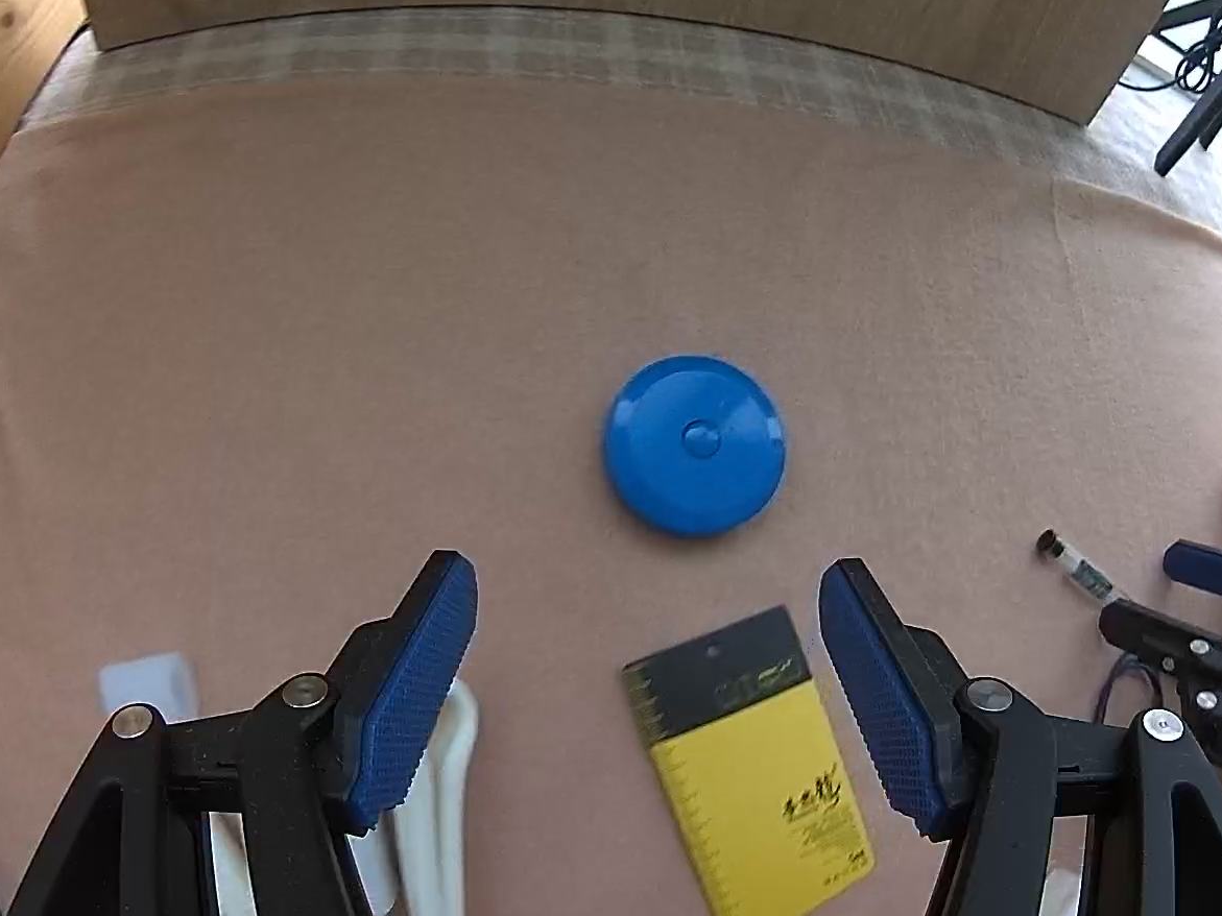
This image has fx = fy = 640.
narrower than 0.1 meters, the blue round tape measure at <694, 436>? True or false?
True
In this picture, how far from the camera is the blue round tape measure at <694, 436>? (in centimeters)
19.4
